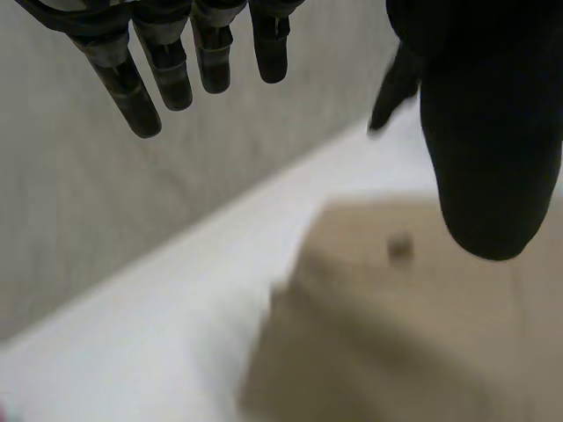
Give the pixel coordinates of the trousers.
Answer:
(387, 334)

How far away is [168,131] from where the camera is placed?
618mm

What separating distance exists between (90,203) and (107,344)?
0.27 metres

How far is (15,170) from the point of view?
51.7 cm

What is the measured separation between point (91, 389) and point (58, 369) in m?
0.10

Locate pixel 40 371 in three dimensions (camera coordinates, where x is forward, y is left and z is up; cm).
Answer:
(40.9, 29.0, -18.8)

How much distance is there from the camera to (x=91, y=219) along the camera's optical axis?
0.58m

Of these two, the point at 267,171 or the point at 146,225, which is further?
the point at 267,171

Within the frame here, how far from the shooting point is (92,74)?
0.55 meters

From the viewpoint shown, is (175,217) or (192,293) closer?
(192,293)

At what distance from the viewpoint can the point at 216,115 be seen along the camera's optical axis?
2.154 feet

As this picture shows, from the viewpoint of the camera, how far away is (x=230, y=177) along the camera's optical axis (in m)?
0.69

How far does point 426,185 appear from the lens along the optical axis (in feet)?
1.36

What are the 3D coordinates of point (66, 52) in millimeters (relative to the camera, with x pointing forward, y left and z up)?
(526, 332, 249)

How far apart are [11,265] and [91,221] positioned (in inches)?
5.08

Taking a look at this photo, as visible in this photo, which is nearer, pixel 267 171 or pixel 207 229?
pixel 207 229

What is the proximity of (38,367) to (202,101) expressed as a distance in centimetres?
47.9

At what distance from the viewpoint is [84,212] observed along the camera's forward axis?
57.1 centimetres
